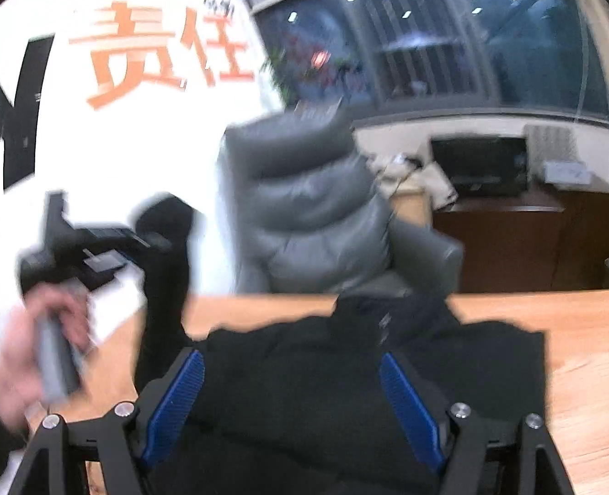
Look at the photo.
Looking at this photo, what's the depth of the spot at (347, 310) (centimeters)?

~47.9 cm

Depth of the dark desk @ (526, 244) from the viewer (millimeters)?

~1020 mm

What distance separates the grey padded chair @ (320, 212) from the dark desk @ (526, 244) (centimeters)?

~98.7 cm

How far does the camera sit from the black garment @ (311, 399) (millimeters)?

~342 mm

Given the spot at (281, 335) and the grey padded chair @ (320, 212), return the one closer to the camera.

the spot at (281, 335)

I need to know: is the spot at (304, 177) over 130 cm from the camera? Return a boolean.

false

